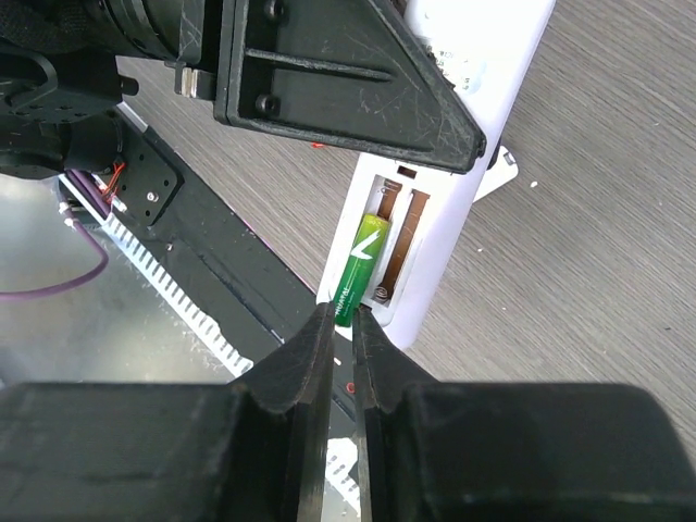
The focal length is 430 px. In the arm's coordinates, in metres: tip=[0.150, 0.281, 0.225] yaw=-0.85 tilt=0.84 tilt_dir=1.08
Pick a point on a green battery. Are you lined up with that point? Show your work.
Green battery: at (359, 266)
Spot straight below the gripper: (351, 306)
Gap right in the picture ≈ 0.003 m
Gap up in the picture ≈ 0.014 m
Picture right, in the arm's axes = (cos(yaw), sin(yaw)) = (cos(-0.85), sin(-0.85)) = (0.660, -0.751)
Picture up, in the arm's axes = (-sin(yaw), cos(yaw)) = (0.751, 0.660)
Move = gap right * picture right + gap up * picture up = 0.003 * (0.660, -0.751) + 0.014 * (0.751, 0.660) = (0.012, 0.007) m
Target = tip + move = (0.150, 0.281) + (0.012, 0.007) = (0.162, 0.288) m
Distance to move = sqrt(0.012^2 + 0.007^2) = 0.014 m
Lined up (within 0.02 m)? 0.014 < 0.02, so yes
